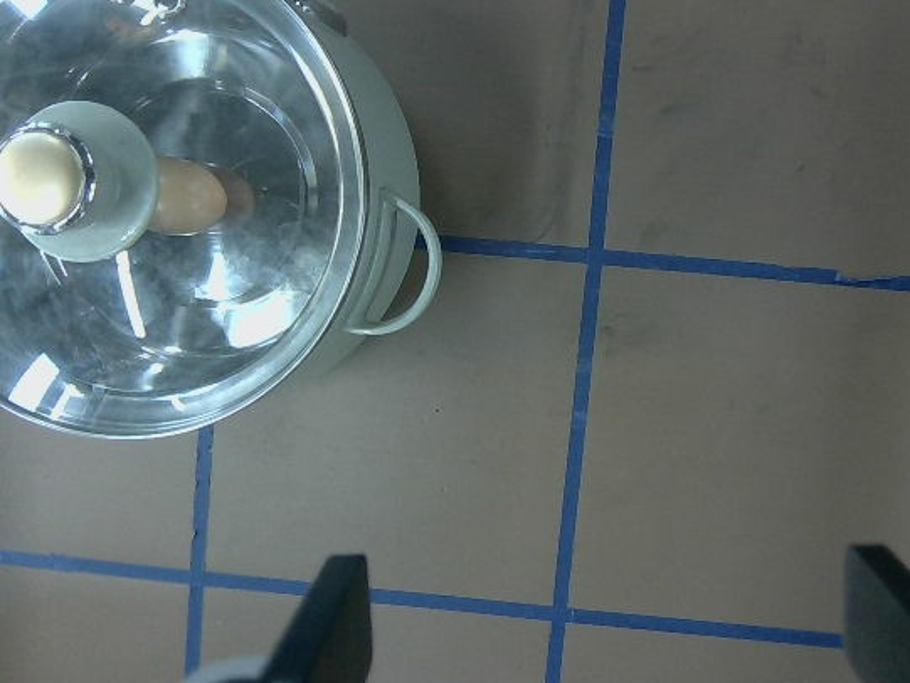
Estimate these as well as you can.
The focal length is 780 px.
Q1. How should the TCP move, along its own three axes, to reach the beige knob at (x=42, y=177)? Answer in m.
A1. left 0.208 m, up 0.085 m, forward 0.152 m

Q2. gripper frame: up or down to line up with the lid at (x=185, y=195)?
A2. up

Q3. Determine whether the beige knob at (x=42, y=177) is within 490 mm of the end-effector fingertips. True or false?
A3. true

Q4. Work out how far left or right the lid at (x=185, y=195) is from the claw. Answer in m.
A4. left 0.203 m

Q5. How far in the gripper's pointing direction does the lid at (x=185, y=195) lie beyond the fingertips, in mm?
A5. 263 mm

